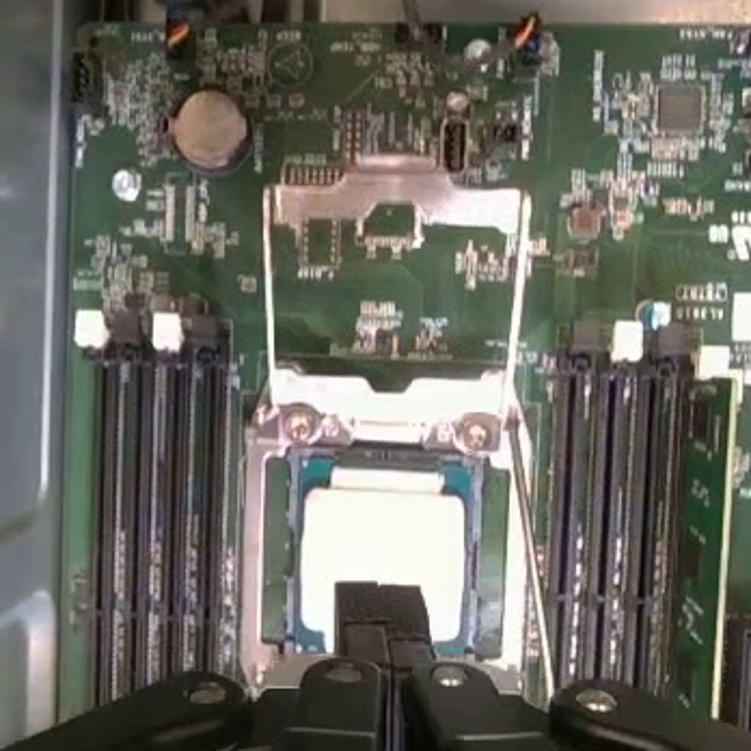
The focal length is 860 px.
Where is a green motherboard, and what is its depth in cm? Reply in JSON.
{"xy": [622, 236], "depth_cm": 22.1}
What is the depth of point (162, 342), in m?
0.217
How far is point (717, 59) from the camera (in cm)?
21.7
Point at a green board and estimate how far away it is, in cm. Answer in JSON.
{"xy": [626, 132], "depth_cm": 22.0}
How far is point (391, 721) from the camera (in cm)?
11.8
